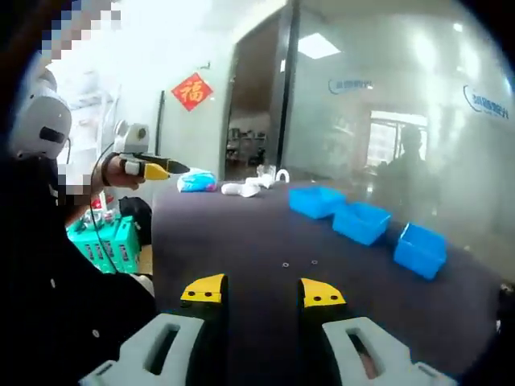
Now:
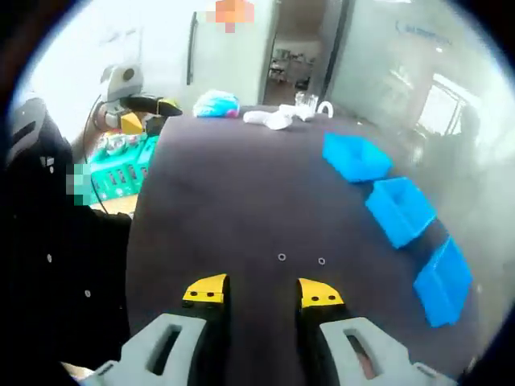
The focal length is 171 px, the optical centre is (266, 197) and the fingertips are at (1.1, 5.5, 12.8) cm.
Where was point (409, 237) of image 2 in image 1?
[376, 235]
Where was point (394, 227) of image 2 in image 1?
[360, 232]
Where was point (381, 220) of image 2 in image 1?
[348, 233]
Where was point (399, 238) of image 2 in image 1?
[367, 239]
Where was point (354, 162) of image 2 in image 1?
[316, 202]
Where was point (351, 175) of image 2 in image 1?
[316, 213]
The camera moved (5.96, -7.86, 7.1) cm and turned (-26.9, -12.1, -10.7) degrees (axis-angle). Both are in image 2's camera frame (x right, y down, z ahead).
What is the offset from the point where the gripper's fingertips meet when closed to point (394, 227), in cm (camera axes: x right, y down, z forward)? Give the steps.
In image 1: (360, 232)
Lens distortion: significant, but it mostly cancels in the depth
Without the rotation = (360, 232) rotated by (26.9, 12.1, 10.7) degrees = (411, 173)
Disparity in y = 173 - 227 = -54 px
Pixels from centre = 173 - 197 = -24 px
Depth = (focal length * move down - pixels from centre * move ahead) / disparity = (171 * (-7.86) - (-24) * 7.1) / (-54) = (-1344.06 - (-170.4)) / (-54) = -1173.66 / (-54) = 21.7 cm
Right of the camera ~ 20.8 cm
Down from the camera ~ 4.9 cm
From the fingertips = (right, down, depth) - fingertips = (20.8, 4.9, 21.7) - (1.1, 5.5, 12.8) = (19.7, -0.6, 8.9) cm
Between the fingers? no
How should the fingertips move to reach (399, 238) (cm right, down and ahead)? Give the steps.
In image 1: (367, 239)
Lens distortion: significant, but it mostly cancels in the depth
Without the rotation = (367, 239) rotated by (26.9, 12.1, 10.7) degrees = (415, 182)
Disparity in y = 182 - 238 = -56 px
Pixels from centre = 182 - 197 = -15 px
Depth = (focal length * move down - pixels from centre * move ahead) / disparity = (171 * (-7.86) - (-15) * 7.1) / (-56) = (-1344.06 - (-106.5)) / (-56) = -1237.56 / (-56) = 22.1 cm
Right of the camera ~ 22.8 cm
Down from the camera ~ 6.9 cm
From the fingertips = (right, down, depth) - fingertips = (22.8, 6.9, 22.1) - (1.1, 5.5, 12.8) = (21.7, 1.4, 9.3) cm
Between the fingers? no
